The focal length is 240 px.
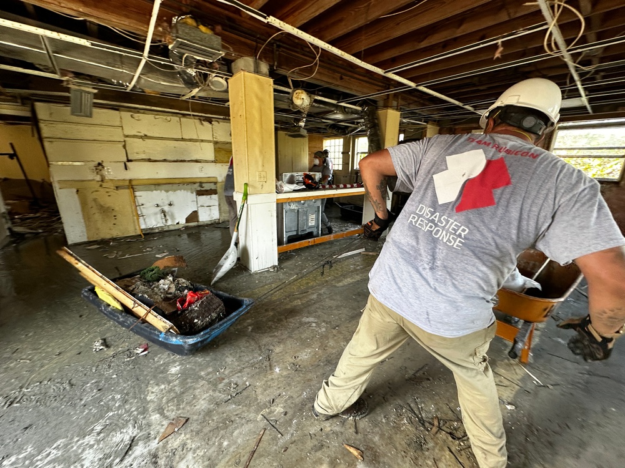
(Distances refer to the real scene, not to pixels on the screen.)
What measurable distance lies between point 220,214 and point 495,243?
5.54 meters

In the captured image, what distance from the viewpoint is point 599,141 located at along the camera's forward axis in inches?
196

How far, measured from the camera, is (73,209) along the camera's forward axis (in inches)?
154

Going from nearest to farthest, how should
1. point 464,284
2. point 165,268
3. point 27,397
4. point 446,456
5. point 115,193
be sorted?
point 464,284 < point 446,456 < point 27,397 < point 165,268 < point 115,193

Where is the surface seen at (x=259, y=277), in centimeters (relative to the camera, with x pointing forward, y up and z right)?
(305, -56, -68)

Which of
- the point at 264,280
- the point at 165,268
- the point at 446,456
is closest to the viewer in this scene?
the point at 446,456

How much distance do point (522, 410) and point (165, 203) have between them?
5.65m

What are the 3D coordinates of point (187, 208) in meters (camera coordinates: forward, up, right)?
(5.07, 0.55, -2.66)

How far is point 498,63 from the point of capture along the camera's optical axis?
111 inches

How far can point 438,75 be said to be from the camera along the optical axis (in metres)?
3.30

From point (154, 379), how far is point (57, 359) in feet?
2.68

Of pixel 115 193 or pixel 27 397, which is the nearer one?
pixel 27 397

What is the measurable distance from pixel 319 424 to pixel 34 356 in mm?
2146

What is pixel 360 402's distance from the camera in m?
1.46

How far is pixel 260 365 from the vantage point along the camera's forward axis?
174 centimetres

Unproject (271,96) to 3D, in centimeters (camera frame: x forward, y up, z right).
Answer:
(278, 160, -48)

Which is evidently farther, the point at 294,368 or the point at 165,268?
the point at 165,268

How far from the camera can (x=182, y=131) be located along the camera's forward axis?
4.81 meters

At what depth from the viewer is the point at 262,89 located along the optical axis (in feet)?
8.89

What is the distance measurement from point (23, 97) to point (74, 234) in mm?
2433

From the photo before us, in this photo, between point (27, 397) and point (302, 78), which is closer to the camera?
point (27, 397)

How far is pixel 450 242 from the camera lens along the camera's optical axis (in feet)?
2.95

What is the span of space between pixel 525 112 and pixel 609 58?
3366 millimetres
